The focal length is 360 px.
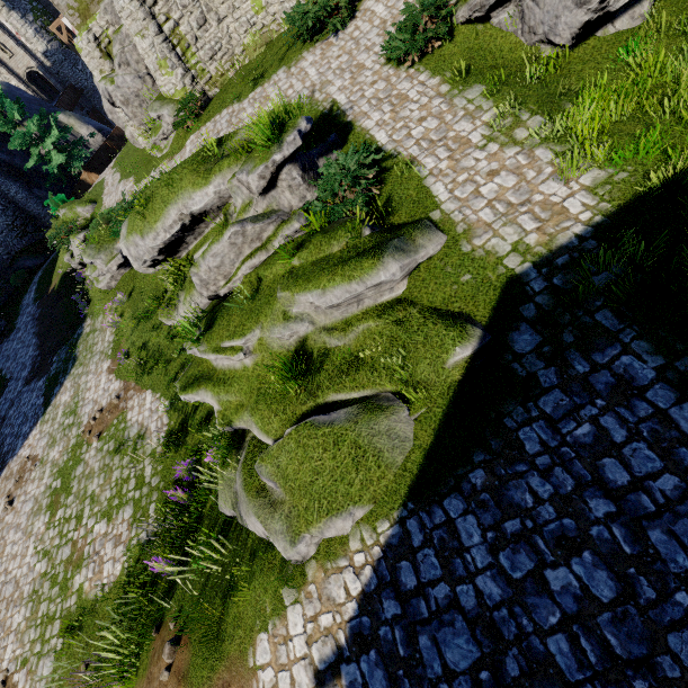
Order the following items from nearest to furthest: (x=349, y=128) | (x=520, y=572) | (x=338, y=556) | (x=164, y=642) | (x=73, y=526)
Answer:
1. (x=520, y=572)
2. (x=338, y=556)
3. (x=164, y=642)
4. (x=349, y=128)
5. (x=73, y=526)

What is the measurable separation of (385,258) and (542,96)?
16.4 feet

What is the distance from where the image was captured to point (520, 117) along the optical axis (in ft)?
23.4

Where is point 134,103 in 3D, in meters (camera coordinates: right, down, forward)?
(-10.43, -12.00, 17.73)

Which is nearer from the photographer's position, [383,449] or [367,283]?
[383,449]

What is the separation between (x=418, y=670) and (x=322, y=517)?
202 centimetres

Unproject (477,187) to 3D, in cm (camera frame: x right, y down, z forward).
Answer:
(257, -301, 692)

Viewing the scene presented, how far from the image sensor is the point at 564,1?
6.82m

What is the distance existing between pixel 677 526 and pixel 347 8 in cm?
1600

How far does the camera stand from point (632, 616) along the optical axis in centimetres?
357

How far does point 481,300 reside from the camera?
593 centimetres

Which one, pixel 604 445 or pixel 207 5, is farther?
pixel 207 5

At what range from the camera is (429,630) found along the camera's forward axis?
4.29 meters

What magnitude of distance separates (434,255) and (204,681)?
312 inches

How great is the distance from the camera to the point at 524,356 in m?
5.23

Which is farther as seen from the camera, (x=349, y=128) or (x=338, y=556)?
(x=349, y=128)

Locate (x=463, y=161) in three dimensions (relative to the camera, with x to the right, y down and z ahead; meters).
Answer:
(2.44, -3.72, 7.35)

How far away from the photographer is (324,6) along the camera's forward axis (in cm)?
1210

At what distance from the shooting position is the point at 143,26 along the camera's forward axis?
48.8 ft

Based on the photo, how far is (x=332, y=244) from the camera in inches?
282

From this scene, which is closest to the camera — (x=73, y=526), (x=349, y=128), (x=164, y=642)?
(x=164, y=642)

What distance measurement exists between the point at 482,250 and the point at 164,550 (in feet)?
33.8

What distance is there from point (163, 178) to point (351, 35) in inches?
307
